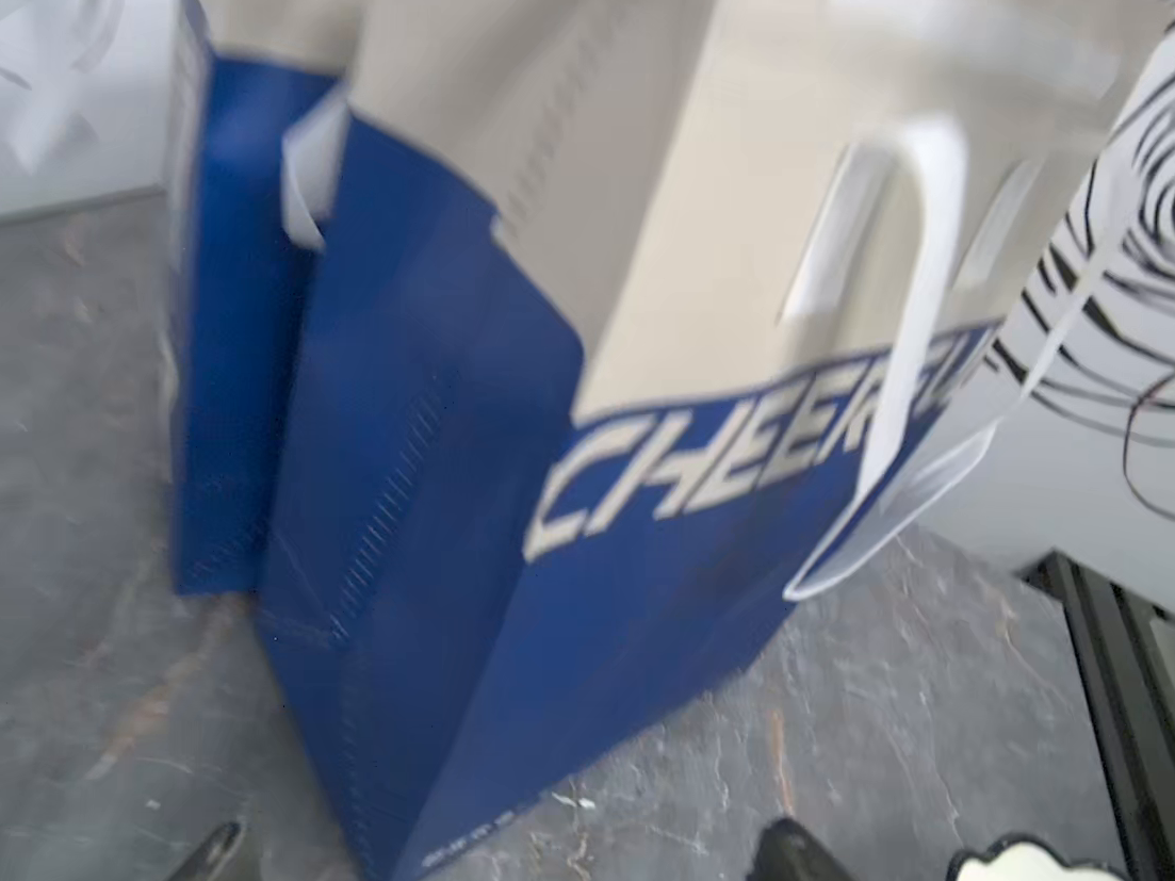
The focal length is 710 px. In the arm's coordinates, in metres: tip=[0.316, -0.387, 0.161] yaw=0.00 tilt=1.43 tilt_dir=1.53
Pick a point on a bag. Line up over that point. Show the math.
Bag: at (747, 69)
Spot straight below the gripper: below the image
Offset right in the image ≈ 0.011 m
Offset up in the image ≈ 0.063 m
Image right, in the arm's axes = (cos(yaw), sin(yaw)) = (cos(0.00), sin(0.00)) = (1.000, 0.000)
Image up, in the arm's axes = (-sin(yaw), cos(yaw)) = (0.000, 1.000)
Move = offset right × image right + offset up × image up = 0.011 × (1.000, 0.000) + 0.063 × (0.000, 1.000) = (0.011, 0.063) m
New position = tip + move = (0.316, -0.387) + (0.011, 0.063) = (0.327, -0.324) m
Distance to move = √(0.011² + 0.063²) = 0.064 m
Lined up to begin with (within 0.02 m)? 0.064 ≥ 0.02, so no
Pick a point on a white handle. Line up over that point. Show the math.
White handle: at (313, 140)
Spot straight below the gripper: below the image
Offset right in the image ≈ -0.061 m
Offset up in the image ≈ 0.144 m
Image right, in the arm's axes = (cos(yaw), sin(yaw)) = (cos(0.00), sin(0.00)) = (1.000, 0.000)
Image up, in the arm's axes = (-sin(yaw), cos(yaw)) = (0.000, 1.000)
Move = offset right × image right + offset up × image up = -0.061 × (1.000, 0.000) + 0.144 × (0.000, 1.000) = (-0.061, 0.144) m
New position = tip + move = (0.316, -0.387) + (-0.061, 0.144) = (0.255, -0.243) m
Distance to move = √((-0.061)² + 0.144²) = 0.156 m
Lined up to begin with (within 0.02 m)? 0.156 ≥ 0.02, so no
